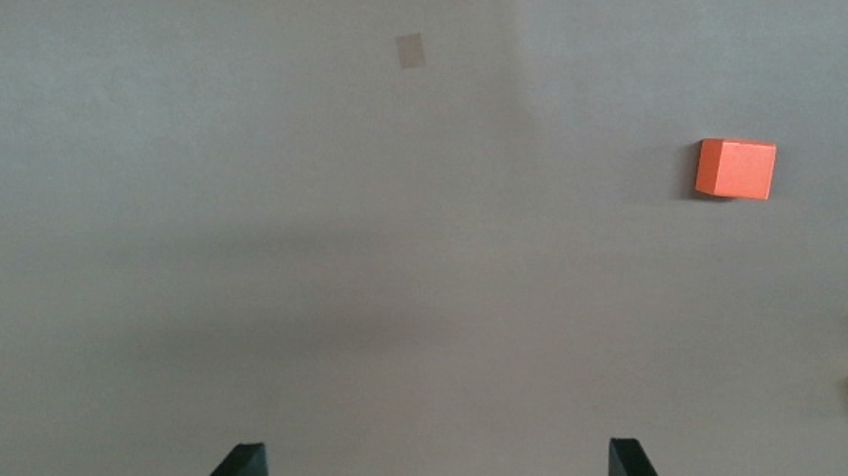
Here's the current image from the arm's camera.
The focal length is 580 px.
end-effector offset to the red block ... right: 9 inches / up: 4 inches / forward: 14 inches
